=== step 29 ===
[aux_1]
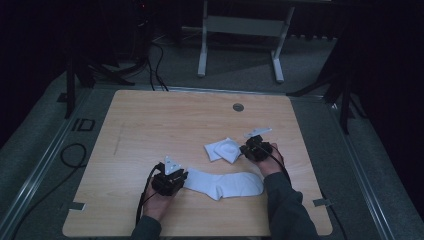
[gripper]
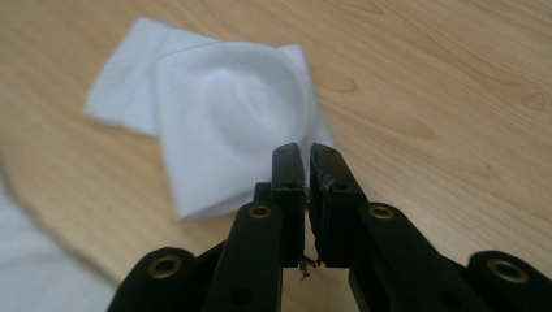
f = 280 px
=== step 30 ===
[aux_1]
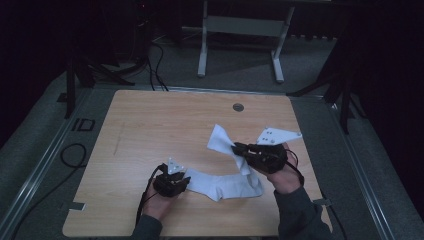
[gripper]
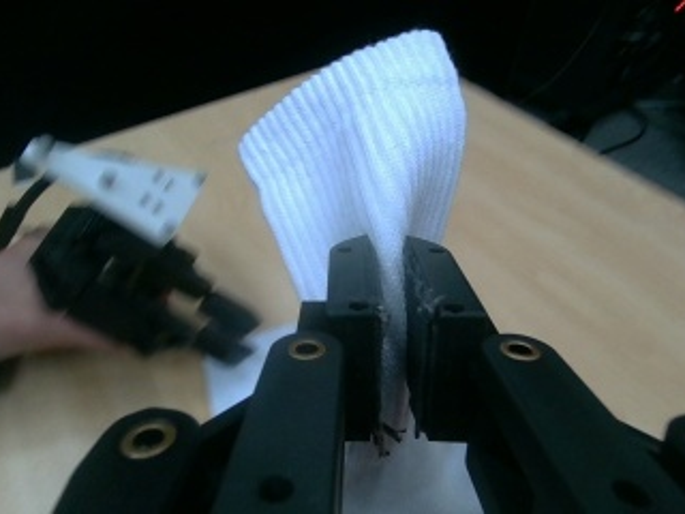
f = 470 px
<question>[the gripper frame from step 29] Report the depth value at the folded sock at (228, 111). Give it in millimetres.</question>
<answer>Maybe 129 millimeters.</answer>
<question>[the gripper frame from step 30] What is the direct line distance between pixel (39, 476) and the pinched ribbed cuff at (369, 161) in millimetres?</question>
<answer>approx 298 millimeters</answer>
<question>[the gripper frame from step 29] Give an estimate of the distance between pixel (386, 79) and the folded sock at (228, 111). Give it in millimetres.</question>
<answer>Looks like 98 millimeters.</answer>
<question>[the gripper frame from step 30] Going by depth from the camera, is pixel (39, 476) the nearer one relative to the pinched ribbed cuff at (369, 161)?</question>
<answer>no</answer>
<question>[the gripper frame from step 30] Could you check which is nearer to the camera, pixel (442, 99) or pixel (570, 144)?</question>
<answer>It's pixel (442, 99).</answer>
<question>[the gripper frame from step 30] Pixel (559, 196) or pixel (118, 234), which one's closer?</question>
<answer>Pixel (118, 234) sits closer.</answer>
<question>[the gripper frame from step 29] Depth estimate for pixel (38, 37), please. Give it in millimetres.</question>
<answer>It's 170 millimeters away.</answer>
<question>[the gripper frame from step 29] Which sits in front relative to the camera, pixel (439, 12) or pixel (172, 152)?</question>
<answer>Pixel (172, 152), it seems.</answer>
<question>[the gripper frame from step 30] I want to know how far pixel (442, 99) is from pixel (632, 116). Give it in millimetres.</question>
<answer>Just about 2016 millimeters.</answer>
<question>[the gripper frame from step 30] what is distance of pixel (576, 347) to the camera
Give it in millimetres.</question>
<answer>341 millimeters, roughly.</answer>
